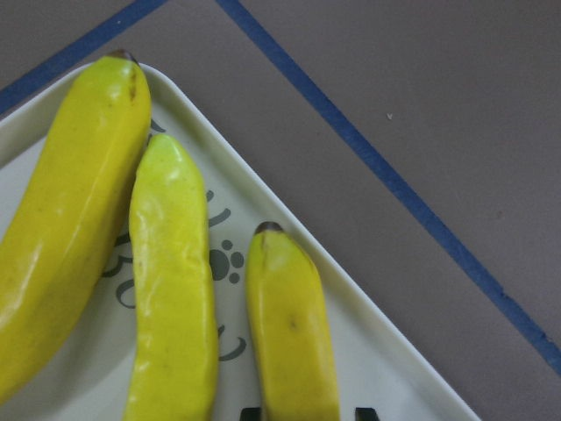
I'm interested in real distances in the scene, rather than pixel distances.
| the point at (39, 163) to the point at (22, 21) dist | 95 mm |
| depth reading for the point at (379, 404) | 190 mm |
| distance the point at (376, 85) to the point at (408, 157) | 43 mm |
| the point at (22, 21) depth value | 200 mm |
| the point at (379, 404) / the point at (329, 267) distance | 68 mm |
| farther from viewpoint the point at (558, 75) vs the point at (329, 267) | The point at (558, 75) |
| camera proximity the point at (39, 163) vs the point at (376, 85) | The point at (39, 163) |
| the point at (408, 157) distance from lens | 215 mm |
